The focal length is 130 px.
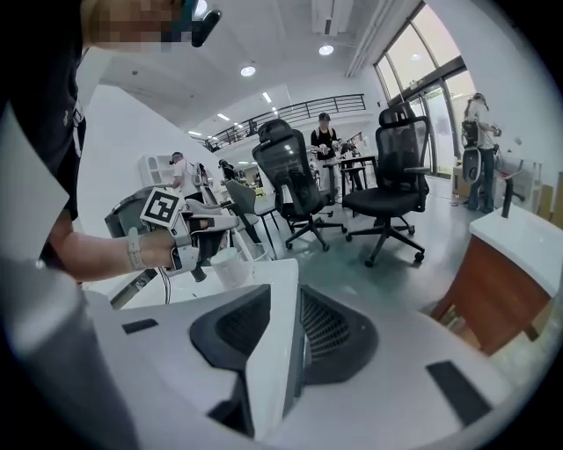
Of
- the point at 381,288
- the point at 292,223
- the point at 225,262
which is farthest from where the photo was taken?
the point at 292,223

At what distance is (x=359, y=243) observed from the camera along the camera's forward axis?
110.6 cm

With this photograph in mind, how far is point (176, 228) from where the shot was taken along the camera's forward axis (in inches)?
7.66

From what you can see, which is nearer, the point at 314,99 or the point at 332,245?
the point at 332,245

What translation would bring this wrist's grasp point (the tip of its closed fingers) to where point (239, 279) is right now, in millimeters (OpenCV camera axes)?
(-120, 106, 233)

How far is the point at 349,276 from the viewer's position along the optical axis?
81.5 cm

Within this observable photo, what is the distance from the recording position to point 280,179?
111.0 centimetres

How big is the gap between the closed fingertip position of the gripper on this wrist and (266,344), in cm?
20.0

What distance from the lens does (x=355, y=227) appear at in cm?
137.4

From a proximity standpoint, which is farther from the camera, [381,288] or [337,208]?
[337,208]

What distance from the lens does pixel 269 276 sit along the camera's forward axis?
359mm

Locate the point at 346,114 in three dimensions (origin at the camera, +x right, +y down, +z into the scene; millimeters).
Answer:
(2355, -4184, 4099)

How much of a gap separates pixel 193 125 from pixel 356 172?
7281 millimetres

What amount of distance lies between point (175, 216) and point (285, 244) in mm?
1300

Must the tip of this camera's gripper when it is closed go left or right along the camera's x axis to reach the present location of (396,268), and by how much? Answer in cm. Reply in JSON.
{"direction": "right", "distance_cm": 76.2}

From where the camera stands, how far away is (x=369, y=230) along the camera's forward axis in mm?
1019

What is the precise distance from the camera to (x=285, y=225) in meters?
1.984

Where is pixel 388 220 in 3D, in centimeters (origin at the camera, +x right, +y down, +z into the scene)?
(81.5, -1.2, 90.6)

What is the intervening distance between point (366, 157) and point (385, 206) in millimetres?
992

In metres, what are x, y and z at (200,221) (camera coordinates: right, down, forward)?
(-0.169, -0.001, 0.236)

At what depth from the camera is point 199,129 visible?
4.937m

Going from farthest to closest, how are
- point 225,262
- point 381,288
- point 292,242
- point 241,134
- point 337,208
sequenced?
point 241,134, point 337,208, point 292,242, point 381,288, point 225,262

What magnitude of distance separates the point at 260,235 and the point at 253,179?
4764 millimetres

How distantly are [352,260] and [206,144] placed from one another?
7.233m

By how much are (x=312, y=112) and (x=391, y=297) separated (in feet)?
19.693

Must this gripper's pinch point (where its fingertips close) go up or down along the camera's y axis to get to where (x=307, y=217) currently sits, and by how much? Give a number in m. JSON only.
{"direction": "up", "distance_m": 0.088}

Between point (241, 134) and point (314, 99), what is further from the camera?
point (241, 134)
